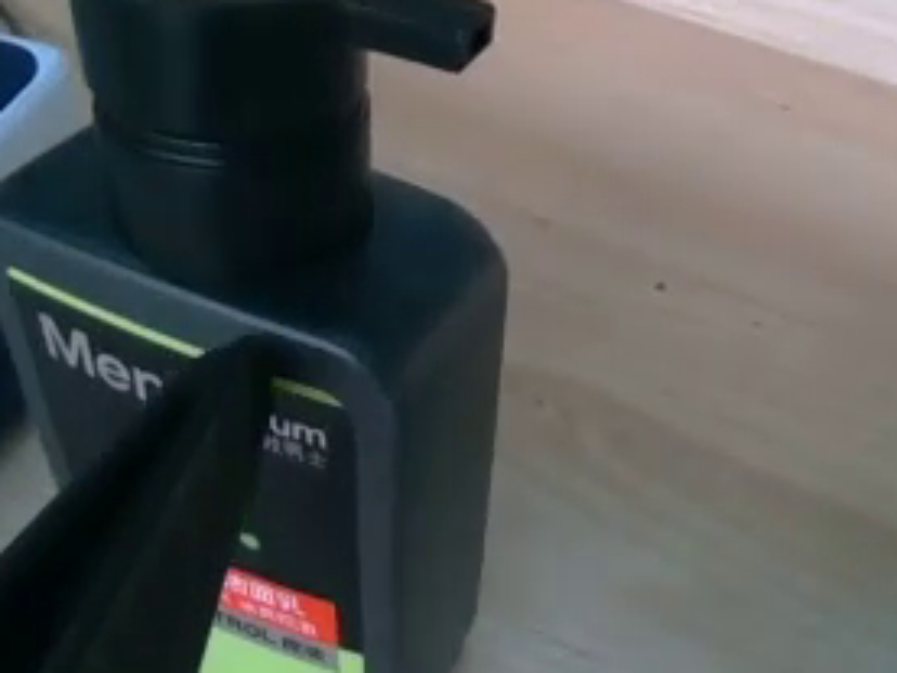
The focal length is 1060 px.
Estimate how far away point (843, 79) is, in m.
0.39
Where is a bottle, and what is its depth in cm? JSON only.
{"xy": [206, 229], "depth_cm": 12.8}
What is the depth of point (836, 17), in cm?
39.4
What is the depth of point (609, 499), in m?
0.24
